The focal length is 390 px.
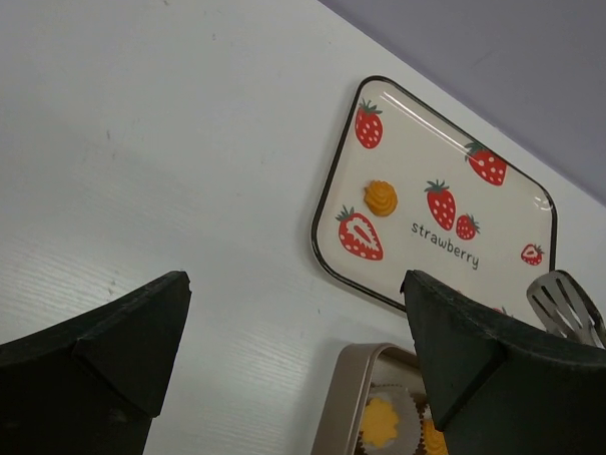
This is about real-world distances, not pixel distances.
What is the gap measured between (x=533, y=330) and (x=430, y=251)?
0.376 metres

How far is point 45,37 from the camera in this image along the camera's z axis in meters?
0.335

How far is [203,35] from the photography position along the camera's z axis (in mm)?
400

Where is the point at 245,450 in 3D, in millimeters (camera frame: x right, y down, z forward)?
(-46, 180, 312)

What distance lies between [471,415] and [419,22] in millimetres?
496

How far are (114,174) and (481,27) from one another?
433 mm

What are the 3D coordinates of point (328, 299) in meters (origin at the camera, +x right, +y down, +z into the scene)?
(0.025, 0.070, 0.380)

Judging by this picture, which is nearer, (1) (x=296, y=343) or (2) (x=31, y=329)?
(2) (x=31, y=329)

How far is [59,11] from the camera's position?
34.6cm

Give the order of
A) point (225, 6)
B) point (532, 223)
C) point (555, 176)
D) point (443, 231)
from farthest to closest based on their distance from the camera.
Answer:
point (555, 176)
point (532, 223)
point (443, 231)
point (225, 6)

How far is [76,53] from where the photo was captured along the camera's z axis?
13.46 inches

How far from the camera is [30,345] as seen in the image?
0.079 m

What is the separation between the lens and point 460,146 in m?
0.515

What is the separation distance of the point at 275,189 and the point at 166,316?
268 millimetres

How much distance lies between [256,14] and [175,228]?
26.2 centimetres

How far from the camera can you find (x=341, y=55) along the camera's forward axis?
18.61 inches

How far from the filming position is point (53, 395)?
0.072 meters

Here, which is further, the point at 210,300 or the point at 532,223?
the point at 532,223

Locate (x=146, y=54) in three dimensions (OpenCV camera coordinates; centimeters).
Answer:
(-14.6, -16.1, 36.9)

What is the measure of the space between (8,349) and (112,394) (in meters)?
0.025

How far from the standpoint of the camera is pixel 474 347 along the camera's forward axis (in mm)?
87

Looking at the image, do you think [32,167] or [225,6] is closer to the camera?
[32,167]

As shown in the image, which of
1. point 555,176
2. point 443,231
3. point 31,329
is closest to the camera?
point 31,329
